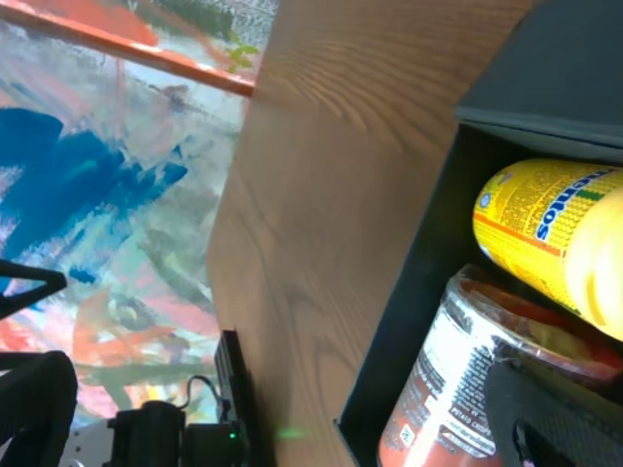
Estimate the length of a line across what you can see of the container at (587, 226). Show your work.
Actual span ~ 5.4 cm
Edge pixels: (581, 317), (598, 165)
Span in pixels = sqrt((598 - 581)**2 + (317 - 165)**2) = 153 px
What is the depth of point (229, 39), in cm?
86.8
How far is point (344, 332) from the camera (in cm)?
39.2
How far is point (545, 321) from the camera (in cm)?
17.1
